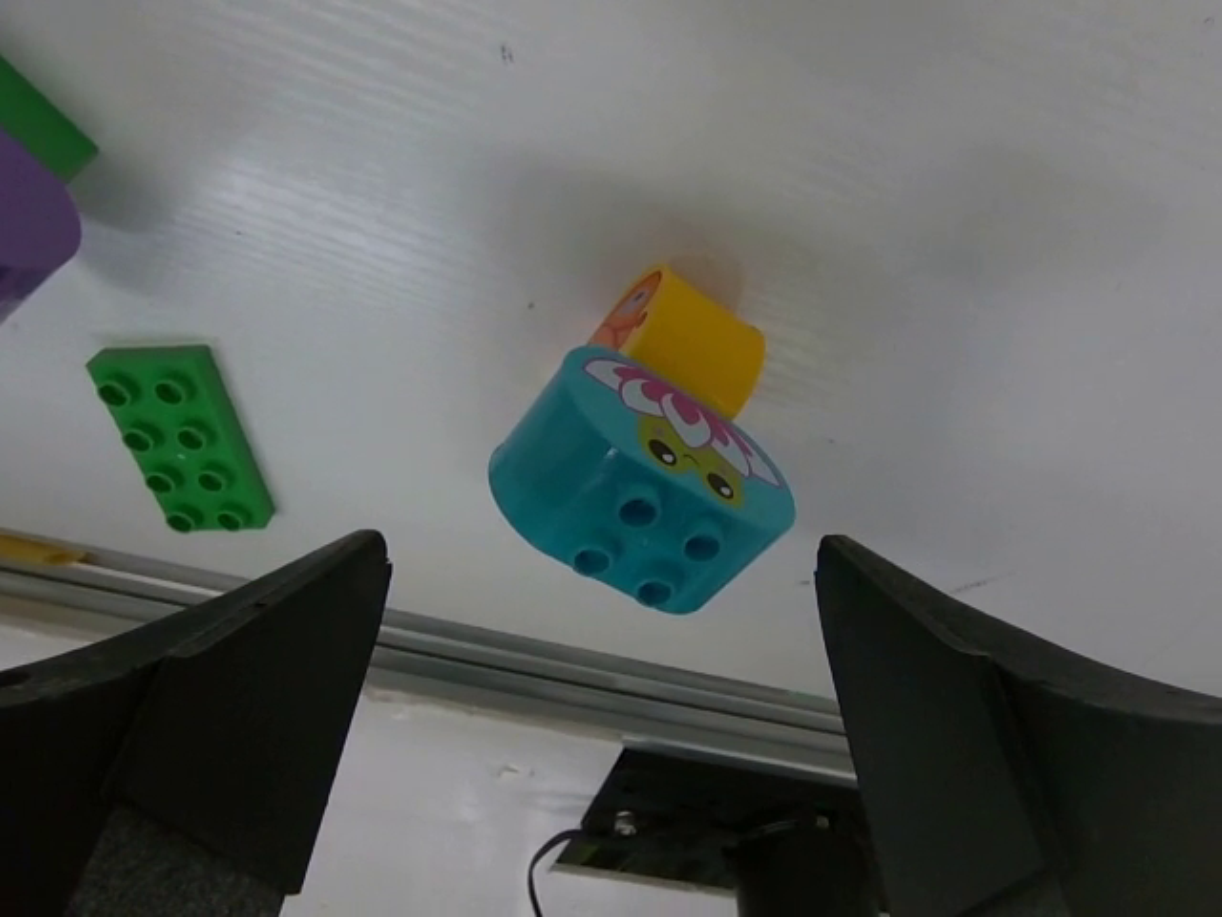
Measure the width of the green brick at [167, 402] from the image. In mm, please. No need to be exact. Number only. 32
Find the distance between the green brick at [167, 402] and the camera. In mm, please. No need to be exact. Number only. 210
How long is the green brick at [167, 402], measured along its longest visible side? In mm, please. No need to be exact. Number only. 61
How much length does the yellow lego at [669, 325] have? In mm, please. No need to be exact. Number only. 41
